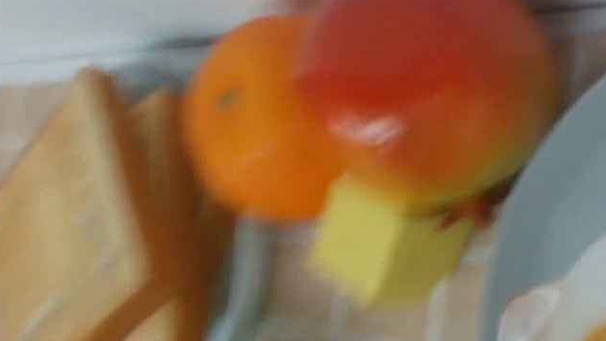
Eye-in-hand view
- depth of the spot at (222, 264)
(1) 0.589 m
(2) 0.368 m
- 2
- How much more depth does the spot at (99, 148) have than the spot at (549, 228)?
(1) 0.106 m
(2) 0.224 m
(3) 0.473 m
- 1
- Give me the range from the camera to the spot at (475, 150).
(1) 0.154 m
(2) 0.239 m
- 2
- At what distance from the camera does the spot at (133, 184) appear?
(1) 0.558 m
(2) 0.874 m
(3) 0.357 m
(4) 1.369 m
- 3
